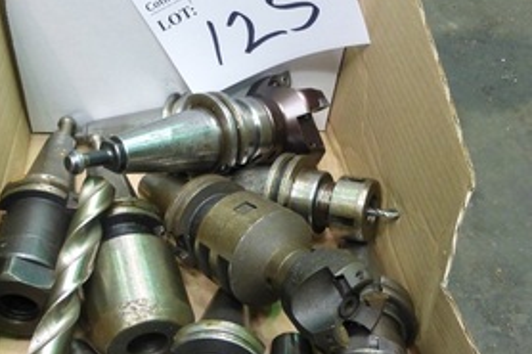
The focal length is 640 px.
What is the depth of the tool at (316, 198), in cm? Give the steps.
Edge pixels: (238, 171), (394, 221)
Real size across the line of sight ≈ 11.9 cm
Apparent size = √((394 - 238)² + (221 - 171)²) = 164 px
Depth = focal length · real size / apparent size = 640 · 11.9 / 164 = 46.4 cm
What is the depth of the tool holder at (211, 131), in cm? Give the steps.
Edge pixels: (66, 159), (318, 134)
Real size across the line of sight ≈ 18.1 cm
Apparent size = √((318 - 66)² + (159 - 134)²) = 253 px
Depth = focal length · real size / apparent size = 640 · 18.1 / 253 = 45.8 cm
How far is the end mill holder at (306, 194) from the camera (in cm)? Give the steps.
Edge pixels: (239, 170), (393, 222)
Real size across the line of sight ≈ 11.8 cm
Apparent size = √((393 - 239)² + (222 - 170)²) = 163 px
Depth = focal length · real size / apparent size = 640 · 11.8 / 163 = 46.3 cm
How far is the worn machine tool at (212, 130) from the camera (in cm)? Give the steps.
Edge pixels: (65, 160), (319, 134)
Real size across the line of sight ≈ 18.2 cm
Apparent size = √((319 - 65)² + (160 - 134)²) = 255 px
Depth = focal length · real size / apparent size = 640 · 18.2 / 255 = 45.7 cm
